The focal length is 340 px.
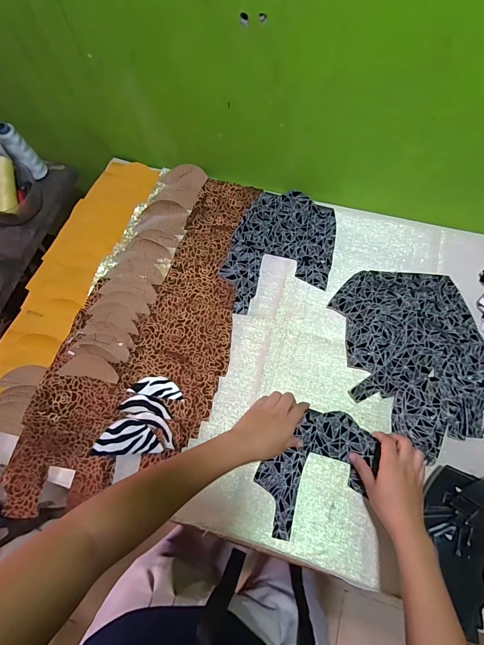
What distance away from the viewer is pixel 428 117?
0.479m

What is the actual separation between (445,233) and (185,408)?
57.7 cm

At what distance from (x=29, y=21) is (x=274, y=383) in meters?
0.684

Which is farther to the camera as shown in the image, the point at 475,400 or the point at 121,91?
the point at 121,91

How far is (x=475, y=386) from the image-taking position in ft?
1.709

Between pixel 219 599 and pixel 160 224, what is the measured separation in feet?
1.921

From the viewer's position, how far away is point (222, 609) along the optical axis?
0.389 meters

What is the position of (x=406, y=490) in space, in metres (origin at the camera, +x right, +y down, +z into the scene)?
(0.215, 0.221, 0.446)

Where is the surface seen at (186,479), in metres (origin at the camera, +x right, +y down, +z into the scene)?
(-0.061, 0.172, 0.375)

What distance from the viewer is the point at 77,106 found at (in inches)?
25.51

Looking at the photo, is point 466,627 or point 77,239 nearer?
point 466,627

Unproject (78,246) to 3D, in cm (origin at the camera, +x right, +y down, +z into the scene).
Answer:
(-31.5, -14.8, 65.4)

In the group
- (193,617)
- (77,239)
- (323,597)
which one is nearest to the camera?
(193,617)

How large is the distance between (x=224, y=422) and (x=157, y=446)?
10.8cm

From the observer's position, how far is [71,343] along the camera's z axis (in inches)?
22.76

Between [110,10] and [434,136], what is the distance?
0.496 m

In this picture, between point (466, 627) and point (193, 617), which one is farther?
point (466, 627)

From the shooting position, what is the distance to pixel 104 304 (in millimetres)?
601

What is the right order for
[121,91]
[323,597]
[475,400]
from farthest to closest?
[323,597]
[121,91]
[475,400]

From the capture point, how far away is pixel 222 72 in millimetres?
502

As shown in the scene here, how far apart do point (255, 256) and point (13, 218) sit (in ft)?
1.556

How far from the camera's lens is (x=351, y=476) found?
1.651 ft

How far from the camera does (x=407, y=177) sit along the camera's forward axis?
581 millimetres
